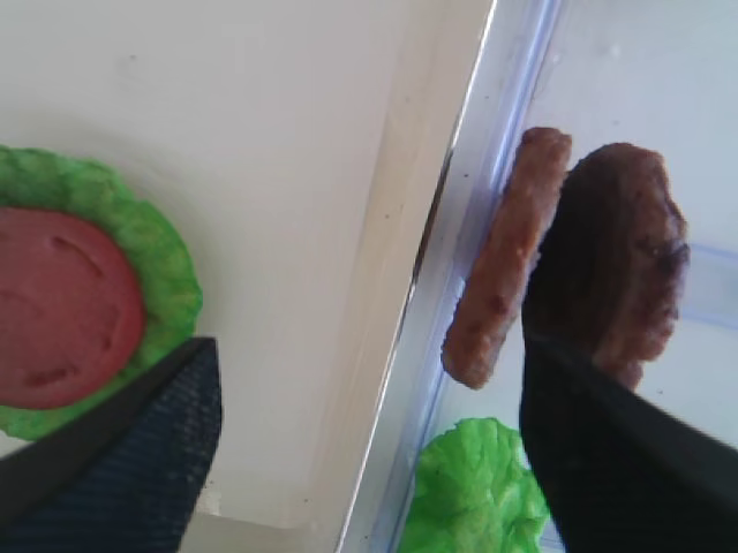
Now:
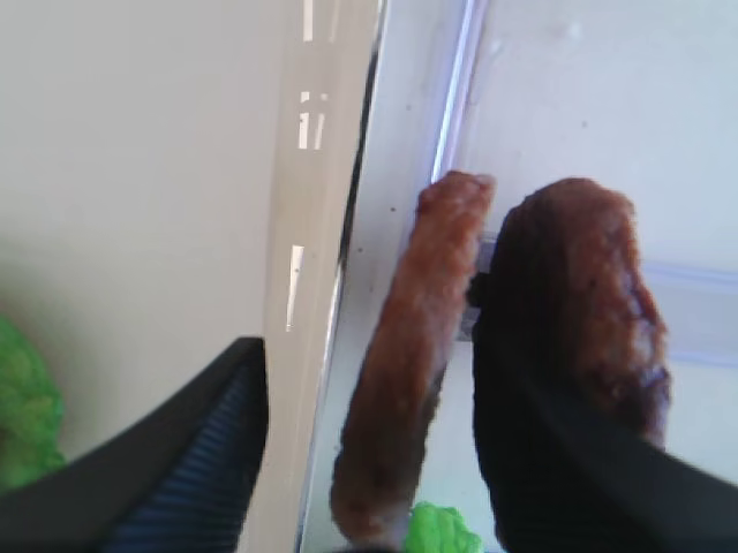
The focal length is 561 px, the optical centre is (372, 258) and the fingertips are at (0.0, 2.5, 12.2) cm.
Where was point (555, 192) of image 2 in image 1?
[606, 150]
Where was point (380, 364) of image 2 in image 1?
[504, 229]
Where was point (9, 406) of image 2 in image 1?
[161, 296]
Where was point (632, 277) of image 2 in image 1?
[665, 193]
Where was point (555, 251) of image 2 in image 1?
[609, 184]
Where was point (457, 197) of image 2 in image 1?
[551, 134]
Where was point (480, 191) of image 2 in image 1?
[563, 136]
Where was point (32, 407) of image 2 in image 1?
[180, 297]
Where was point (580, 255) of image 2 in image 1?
[629, 180]
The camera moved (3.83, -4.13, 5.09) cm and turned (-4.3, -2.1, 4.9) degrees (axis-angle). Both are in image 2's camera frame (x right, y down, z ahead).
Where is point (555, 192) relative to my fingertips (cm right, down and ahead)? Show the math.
Match in image 1: (606, 150)
Lens distortion: small
Corrected for the turn = (606, 150) rotated by (4.3, 2.1, -4.9) degrees = (623, 82)
Shift in y = 82 - 192 = -110 px
Pixels from centre = 82 - 258 = -176 px
Depth = (focal length * move down - pixels from centre * move ahead) / shift = (561 * (-4.13) - (-176) * 5.09) / (-110) = (-2316.93 - (-895.84)) / (-110) = -1421.09 / (-110) = 12.9 cm
Right of the camera = (x - centre x) * depth / focal length = (555 - 372) * 12.9 / 561 = 4.2 cm
Down from the camera = (y - centre y) * depth / focal length = (192 - 258) * 12.9 / 561 = -1.5 cm
Offset = (right, down, depth) - fingertips = (4.2, -1.5, 12.9) - (0.0, 2.5, 12.2) = (4.2, -4.0, 0.7) cm
Between the fingers? no
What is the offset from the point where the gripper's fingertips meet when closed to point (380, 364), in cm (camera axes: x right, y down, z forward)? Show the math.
Match in image 1: (504, 229)
Lens distortion: small
Corrected for the turn = (504, 229) rotated by (4.3, 2.1, -4.9) degrees = (522, 174)
Shift in y = 174 - 364 = -190 px
Pixels from centre = 174 - 258 = -84 px
Depth = (focal length * move down - pixels from centre * move ahead) / shift = (561 * (-4.13) - (-84) * 5.09) / (-190) = (-2316.93 - (-427.56)) / (-190) = -1889.37 / (-190) = 9.9 cm
Right of the camera = (x - centre x) * depth / focal length = (380 - 372) * 9.9 / 561 = 0.1 cm
Down from the camera = (y - centre y) * depth / focal length = (364 - 258) * 9.9 / 561 = 1.9 cm
Offset = (right, down, depth) - fingertips = (0.1, 1.9, 9.9) - (0.0, 2.5, 12.2) = (0.1, -0.6, -2.3) cm
Between the fingers? maybe
